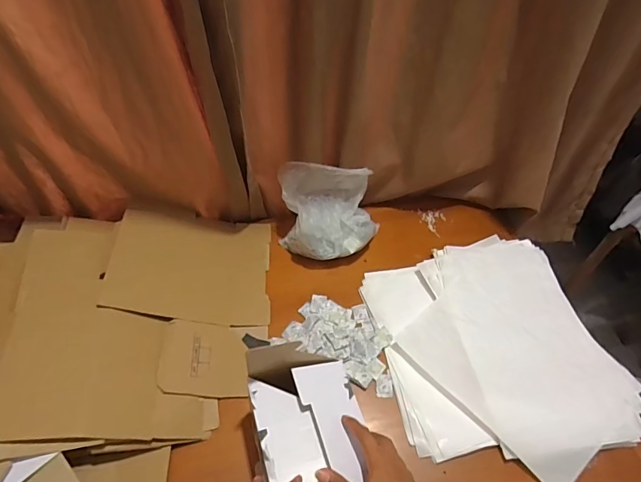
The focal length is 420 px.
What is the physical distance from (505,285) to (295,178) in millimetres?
489

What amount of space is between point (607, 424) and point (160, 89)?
91.9cm

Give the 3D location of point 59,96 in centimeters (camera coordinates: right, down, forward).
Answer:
(-40.1, -22.1, 64.4)

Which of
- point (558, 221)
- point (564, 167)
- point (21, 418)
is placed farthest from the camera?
point (558, 221)

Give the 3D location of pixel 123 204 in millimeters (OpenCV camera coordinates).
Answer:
(-430, -80, 916)

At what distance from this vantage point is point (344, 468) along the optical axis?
542 mm

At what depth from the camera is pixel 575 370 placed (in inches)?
29.95

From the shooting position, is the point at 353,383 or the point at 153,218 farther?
the point at 153,218

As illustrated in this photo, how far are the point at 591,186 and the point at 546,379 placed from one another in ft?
1.590

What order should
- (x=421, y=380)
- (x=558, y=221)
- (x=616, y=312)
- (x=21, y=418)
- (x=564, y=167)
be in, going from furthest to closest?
(x=616, y=312) > (x=558, y=221) > (x=564, y=167) > (x=421, y=380) > (x=21, y=418)

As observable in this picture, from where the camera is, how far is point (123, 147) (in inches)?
29.64

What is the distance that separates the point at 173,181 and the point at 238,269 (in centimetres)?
22.2

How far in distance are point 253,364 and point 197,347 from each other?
193mm

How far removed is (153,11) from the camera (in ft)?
1.917

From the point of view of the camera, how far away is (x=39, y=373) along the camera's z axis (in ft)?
2.077

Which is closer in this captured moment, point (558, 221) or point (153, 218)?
point (153, 218)

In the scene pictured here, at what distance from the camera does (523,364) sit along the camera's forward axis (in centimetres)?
76.8

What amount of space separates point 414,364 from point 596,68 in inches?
26.13

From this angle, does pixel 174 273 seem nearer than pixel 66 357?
No

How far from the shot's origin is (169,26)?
614 millimetres

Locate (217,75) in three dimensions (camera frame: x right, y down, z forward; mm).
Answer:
(-161, -257, 653)

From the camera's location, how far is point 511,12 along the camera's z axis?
28.50 inches

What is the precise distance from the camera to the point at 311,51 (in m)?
0.673
